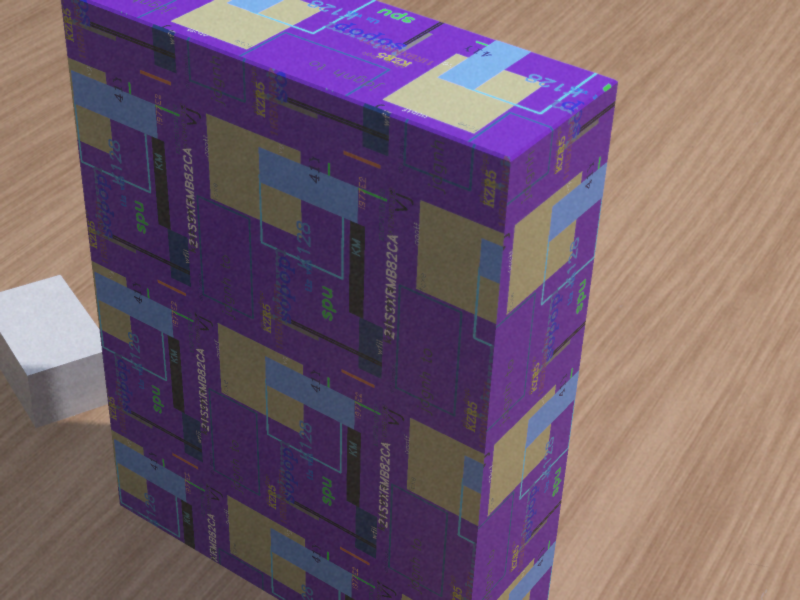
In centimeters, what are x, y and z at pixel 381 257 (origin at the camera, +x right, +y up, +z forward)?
(-0.5, 1.2, 40.8)

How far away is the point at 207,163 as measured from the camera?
1.424ft

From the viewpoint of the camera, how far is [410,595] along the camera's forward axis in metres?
0.477

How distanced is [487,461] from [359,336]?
0.054 m

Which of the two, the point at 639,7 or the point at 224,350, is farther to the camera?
the point at 639,7

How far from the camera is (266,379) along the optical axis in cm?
46.8

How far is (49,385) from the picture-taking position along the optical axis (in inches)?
23.42

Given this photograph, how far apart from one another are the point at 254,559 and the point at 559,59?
48.1cm

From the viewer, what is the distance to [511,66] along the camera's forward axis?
0.405 metres

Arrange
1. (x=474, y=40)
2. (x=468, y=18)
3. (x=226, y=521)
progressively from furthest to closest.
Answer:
(x=468, y=18) → (x=226, y=521) → (x=474, y=40)

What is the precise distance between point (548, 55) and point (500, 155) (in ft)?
1.848

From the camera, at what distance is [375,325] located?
0.423 m

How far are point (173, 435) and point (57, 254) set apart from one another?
0.731ft

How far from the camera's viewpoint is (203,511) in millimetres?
531

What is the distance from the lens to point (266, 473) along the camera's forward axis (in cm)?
49.4

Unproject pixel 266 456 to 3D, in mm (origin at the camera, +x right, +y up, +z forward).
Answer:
(-46, -54, 489)

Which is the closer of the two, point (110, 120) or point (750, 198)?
point (110, 120)
